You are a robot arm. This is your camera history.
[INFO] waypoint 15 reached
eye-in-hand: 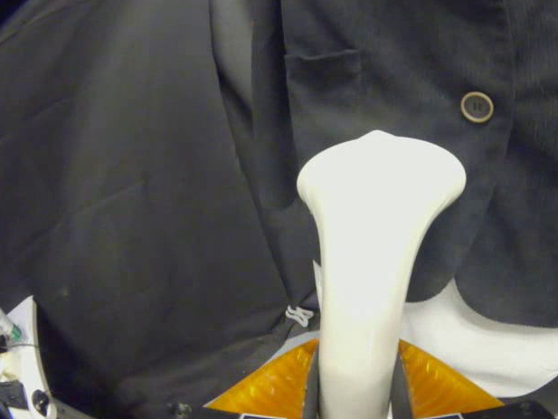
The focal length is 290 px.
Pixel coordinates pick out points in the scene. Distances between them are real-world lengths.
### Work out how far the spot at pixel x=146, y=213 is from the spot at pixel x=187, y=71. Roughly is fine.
49 cm

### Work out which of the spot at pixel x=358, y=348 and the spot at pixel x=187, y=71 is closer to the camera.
The spot at pixel x=358, y=348

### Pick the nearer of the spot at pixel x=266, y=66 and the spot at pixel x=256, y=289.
The spot at pixel x=266, y=66

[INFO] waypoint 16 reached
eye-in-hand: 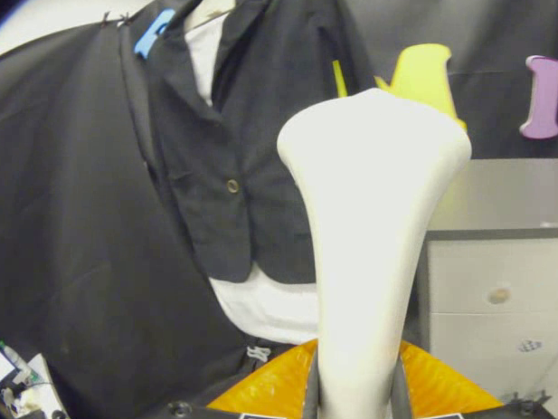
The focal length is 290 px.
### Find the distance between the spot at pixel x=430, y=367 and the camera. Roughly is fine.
9 cm

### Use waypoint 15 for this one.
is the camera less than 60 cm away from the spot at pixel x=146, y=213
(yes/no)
No

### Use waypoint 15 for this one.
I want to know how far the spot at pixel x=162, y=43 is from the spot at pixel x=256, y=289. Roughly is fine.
110 cm

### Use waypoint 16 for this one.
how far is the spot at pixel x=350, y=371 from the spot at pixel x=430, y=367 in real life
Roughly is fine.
3 cm

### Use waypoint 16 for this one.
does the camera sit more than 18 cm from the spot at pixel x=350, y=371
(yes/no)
No

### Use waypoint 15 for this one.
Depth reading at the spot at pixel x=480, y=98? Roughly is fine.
15 cm

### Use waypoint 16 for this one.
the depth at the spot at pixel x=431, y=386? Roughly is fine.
8 cm

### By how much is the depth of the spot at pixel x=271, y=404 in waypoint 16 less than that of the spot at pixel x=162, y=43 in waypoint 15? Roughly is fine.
59 cm

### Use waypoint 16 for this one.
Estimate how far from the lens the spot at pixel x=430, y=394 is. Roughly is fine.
7 cm

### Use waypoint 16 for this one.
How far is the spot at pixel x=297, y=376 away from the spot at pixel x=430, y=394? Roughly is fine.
5 cm

